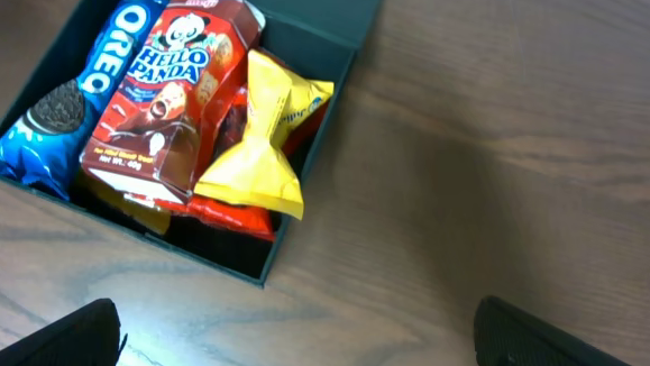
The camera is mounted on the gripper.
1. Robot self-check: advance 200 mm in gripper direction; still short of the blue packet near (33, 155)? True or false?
False.
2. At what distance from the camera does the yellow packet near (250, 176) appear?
212 mm.
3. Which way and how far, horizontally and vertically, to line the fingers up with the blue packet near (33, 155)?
Left by 153 mm, up by 2 mm.
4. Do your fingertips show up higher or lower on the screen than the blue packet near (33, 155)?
Lower.
